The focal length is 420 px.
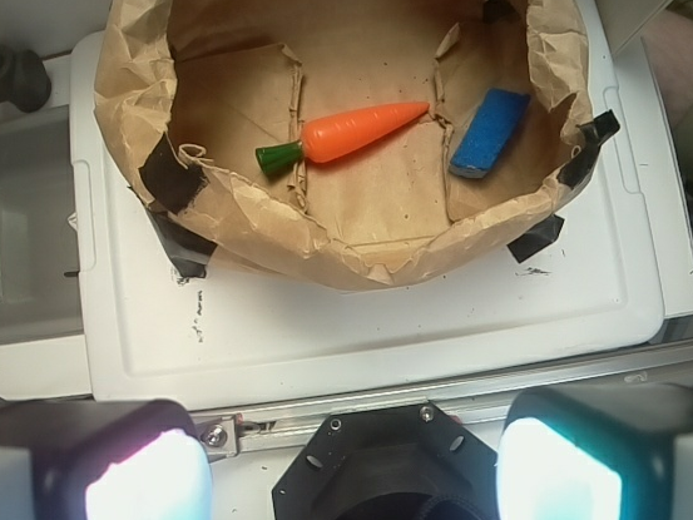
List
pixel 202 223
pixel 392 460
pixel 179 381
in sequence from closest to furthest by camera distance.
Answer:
1. pixel 202 223
2. pixel 392 460
3. pixel 179 381

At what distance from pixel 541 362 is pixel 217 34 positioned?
13.13 inches

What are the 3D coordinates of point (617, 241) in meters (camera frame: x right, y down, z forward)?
(0.196, -0.014, 0.294)

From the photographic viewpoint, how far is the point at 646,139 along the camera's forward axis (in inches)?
12.02

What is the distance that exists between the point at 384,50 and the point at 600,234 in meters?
0.21

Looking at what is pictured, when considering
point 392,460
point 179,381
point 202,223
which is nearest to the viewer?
point 202,223

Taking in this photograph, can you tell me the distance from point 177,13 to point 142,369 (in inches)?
9.57

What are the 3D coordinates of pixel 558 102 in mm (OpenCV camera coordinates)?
(105, -79, 204)

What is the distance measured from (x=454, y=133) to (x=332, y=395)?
206mm

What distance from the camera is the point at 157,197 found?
0.598 feet

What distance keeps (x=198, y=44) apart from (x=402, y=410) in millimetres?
299

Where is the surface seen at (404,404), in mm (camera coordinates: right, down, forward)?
(40, 99, 279)

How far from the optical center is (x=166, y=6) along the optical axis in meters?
0.20

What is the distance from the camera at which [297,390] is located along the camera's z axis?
0.28 metres

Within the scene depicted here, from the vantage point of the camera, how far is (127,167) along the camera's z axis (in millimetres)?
189

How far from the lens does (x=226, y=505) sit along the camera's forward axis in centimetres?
28.8

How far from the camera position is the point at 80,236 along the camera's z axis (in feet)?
0.98

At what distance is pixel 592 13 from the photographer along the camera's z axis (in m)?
0.32

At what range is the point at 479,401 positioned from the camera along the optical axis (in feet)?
0.92

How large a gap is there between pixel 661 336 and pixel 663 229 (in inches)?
3.08

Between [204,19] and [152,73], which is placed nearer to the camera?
[152,73]

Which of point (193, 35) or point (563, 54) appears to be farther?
point (193, 35)
